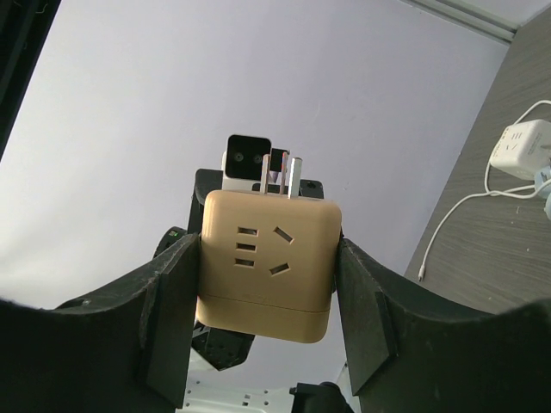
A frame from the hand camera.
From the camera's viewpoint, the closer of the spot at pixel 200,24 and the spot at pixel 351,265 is the spot at pixel 351,265.
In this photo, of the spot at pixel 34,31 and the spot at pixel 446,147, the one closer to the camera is the spot at pixel 446,147.
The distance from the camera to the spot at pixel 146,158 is 74.0 cm.
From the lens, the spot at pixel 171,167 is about 73.8 cm away.
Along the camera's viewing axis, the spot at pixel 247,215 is 13.0 cm out.
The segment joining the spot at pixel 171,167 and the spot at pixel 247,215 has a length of 65.3 cm.
